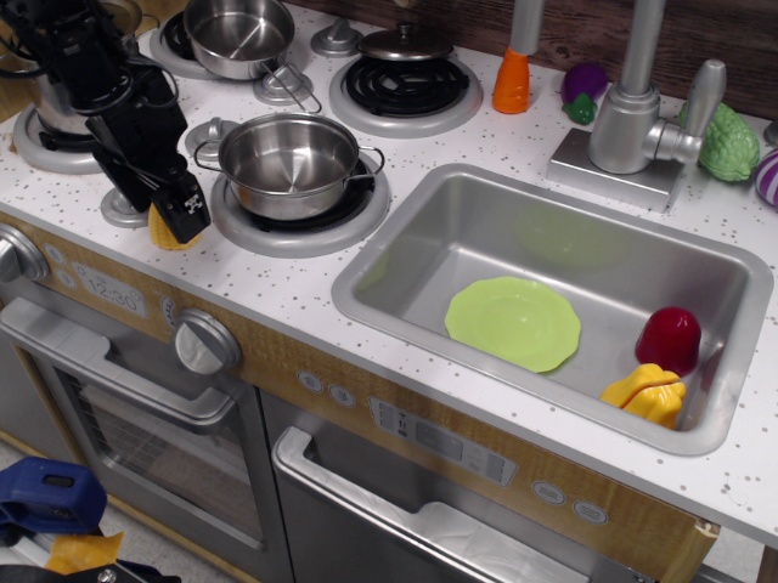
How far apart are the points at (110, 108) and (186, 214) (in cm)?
8.7
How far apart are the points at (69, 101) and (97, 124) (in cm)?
2.2
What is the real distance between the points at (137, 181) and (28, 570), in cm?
31.4
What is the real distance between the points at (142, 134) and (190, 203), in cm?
5.0
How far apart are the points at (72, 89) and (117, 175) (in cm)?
9.2
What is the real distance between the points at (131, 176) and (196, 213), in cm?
6.0
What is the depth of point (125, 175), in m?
0.507
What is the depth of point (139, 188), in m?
0.521
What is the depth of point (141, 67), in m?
0.443
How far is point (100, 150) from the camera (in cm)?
49.5
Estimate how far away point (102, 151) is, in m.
0.494
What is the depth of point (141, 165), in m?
0.455
